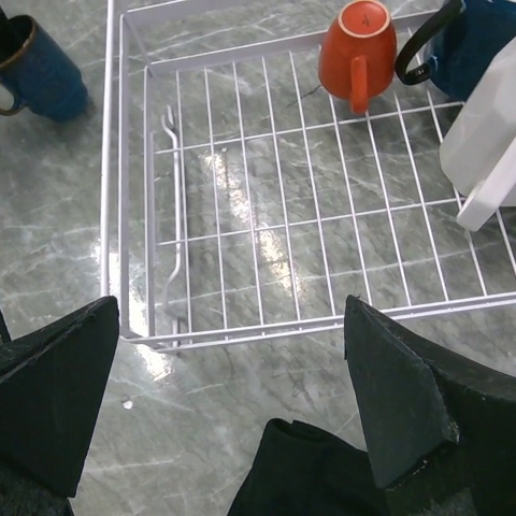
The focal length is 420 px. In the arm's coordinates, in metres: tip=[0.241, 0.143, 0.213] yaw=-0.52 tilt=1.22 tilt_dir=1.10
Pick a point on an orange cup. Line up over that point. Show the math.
Orange cup: at (358, 48)
Where the gripper would land: (269, 363)
Gap right in the picture ≈ 0.077 m
Gap up in the picture ≈ 0.218 m
Picture right, in the arm's axes = (cos(yaw), sin(yaw)) = (cos(-0.52), sin(-0.52)) = (0.868, -0.497)
Picture up, in the arm's axes = (-sin(yaw), cos(yaw)) = (0.497, 0.868)
Move = gap right · picture right + gap up · picture up = 0.077 · (0.868, -0.497) + 0.218 · (0.497, 0.868) = (0.175, 0.151) m
New position = tip + move = (0.241, 0.143) + (0.175, 0.151) = (0.416, 0.294) m
Distance to move = √(0.175² + 0.151²) = 0.231 m
Lined up before the move (within 0.02 m)? 0.231 ≥ 0.02, so no
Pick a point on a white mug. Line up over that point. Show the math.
White mug: at (511, 144)
Where the gripper would land: (269, 363)
Gap right in the picture ≈ 0.151 m
Gap up in the picture ≈ 0.111 m
Picture right, in the arm's axes = (cos(yaw), sin(yaw)) = (cos(-0.52), sin(-0.52)) = (0.868, -0.497)
Picture up, in the arm's axes = (-sin(yaw), cos(yaw)) = (0.497, 0.868)
Move = gap right · picture right + gap up · picture up = 0.151 · (0.868, -0.497) + 0.111 · (0.497, 0.868) = (0.186, 0.021) m
New position = tip + move = (0.241, 0.143) + (0.186, 0.021) = (0.427, 0.164) m
Distance to move = √(0.186² + 0.021²) = 0.187 m
Lined up before the move (within 0.02 m)? 0.187 ≥ 0.02, so no
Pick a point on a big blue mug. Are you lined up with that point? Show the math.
Big blue mug: at (40, 75)
Where the gripper would land: (269, 363)
Gap right in the picture ≈ -0.198 m
Gap up in the picture ≈ 0.246 m
Picture right, in the arm's axes = (cos(yaw), sin(yaw)) = (cos(-0.52), sin(-0.52)) = (0.868, -0.497)
Picture up, in the arm's axes = (-sin(yaw), cos(yaw)) = (0.497, 0.868)
Move = gap right · picture right + gap up · picture up = -0.198 · (0.868, -0.497) + 0.246 · (0.497, 0.868) = (-0.050, 0.312) m
New position = tip + move = (0.241, 0.143) + (-0.050, 0.312) = (0.191, 0.455) m
Distance to move = √((-0.050)² + 0.312²) = 0.316 m
Lined up (within 0.02 m)? 0.316 ≥ 0.02, so no
